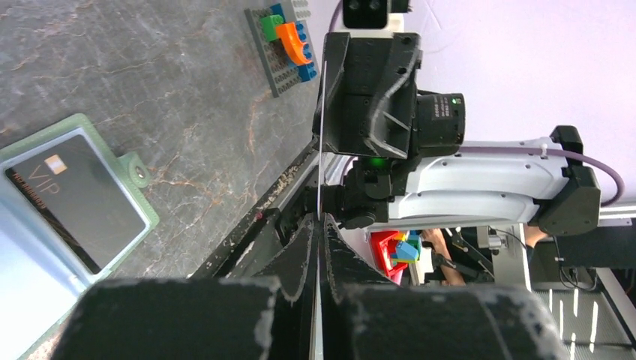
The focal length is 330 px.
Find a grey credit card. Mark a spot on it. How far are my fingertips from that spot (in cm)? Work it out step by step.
Where the fingertips would meet: at (318, 221), depth ~ 14.9 cm
Grey credit card: at (62, 179), depth ~ 21.1 cm
Forward = object depth - fingertip depth = 21.1 - 14.9 = 6.2 cm
Right of the fingertips ~ -16.9 cm
Down from the fingertips ~ -2.0 cm
Distance = sqrt(forward**2 + right**2 + down**2) = sqrt(6.2**2 + (-16.9)**2 + (-2.0)**2) = 18.1 cm
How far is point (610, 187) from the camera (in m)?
0.714
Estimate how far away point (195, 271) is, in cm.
31.9
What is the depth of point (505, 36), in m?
0.597
